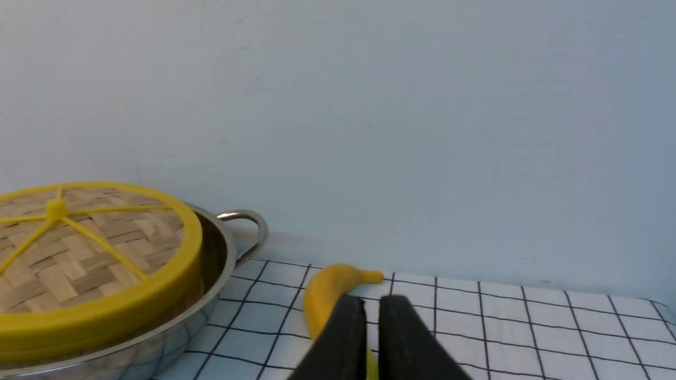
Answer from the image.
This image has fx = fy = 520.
(1) How far does the camera sit from the point at (475, 331), in centimetres?
Solution: 51.2 cm
(2) please estimate depth for the point at (568, 277)
I need it in centimetres.
Solution: 59.3 cm
(3) Do you see a pot anywhere?
Solution: Yes
